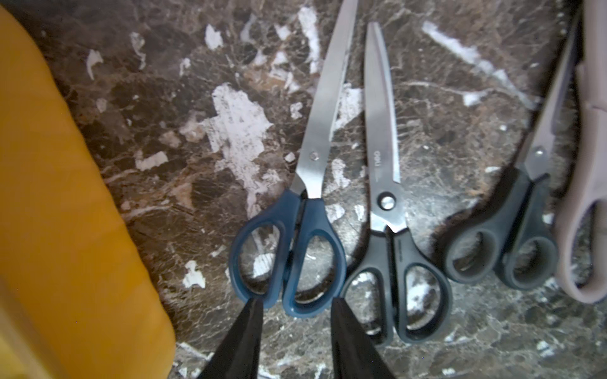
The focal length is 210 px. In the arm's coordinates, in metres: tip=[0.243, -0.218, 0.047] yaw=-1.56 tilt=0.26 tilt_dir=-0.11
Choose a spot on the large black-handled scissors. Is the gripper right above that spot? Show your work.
Large black-handled scissors: pixel (509, 225)
Going straight down, the gripper lands at: (295, 270)
Gap right in the picture ≈ 0.117 m
Gap up in the picture ≈ 0.026 m
Picture right, in the arm's axes = (cos(yaw), sin(yaw)) = (cos(-1.56), sin(-1.56)) = (0.011, -1.000)
Picture up, in the arm's axes = (-sin(yaw), cos(yaw)) = (1.000, 0.011)
Move = gap right * picture right + gap up * picture up = 0.117 * (0.011, -1.000) + 0.026 * (1.000, 0.011) = (0.027, -0.117) m
Target = tip + move = (0.243, -0.218) + (0.027, -0.117) = (0.270, -0.335) m
Length of the move = sqrt(0.027^2 + (-0.117)^2) = 0.120 m
Lined up (within 0.02 m)? 0.120 >= 0.02, so no
